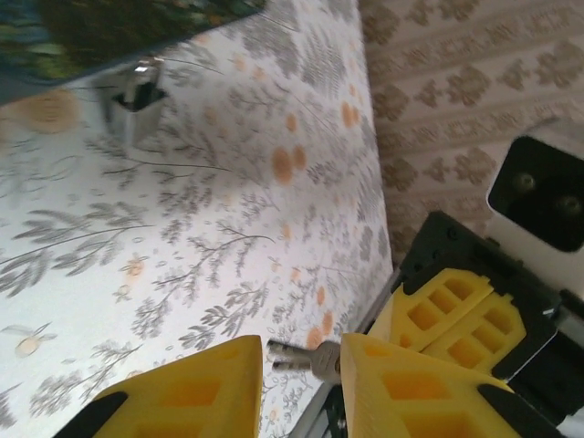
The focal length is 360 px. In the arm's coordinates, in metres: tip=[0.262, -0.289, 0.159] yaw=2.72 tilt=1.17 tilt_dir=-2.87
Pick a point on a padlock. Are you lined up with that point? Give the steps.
Padlock: at (137, 109)
Spot straight below the gripper: (33, 324)
Gap right in the image ≈ 0.024 m
Gap up in the image ≈ 0.110 m
Image right, in the arm's axes = (cos(yaw), sin(yaw)) = (cos(2.72), sin(2.72)) = (-0.912, 0.409)
Image up, in the arm's axes = (-sin(yaw), cos(yaw)) = (-0.409, -0.912)
Move = gap right × image right + gap up × image up = 0.024 × (-0.912, 0.409) + 0.110 × (-0.409, -0.912) = (-0.067, -0.091) m
New position = tip + move = (0.262, -0.289) + (-0.067, -0.091) = (0.195, -0.380) m
Distance to move = √((-0.067)² + (-0.091)²) = 0.113 m
Lined up (within 0.02 m)? 0.113 ≥ 0.02, so no
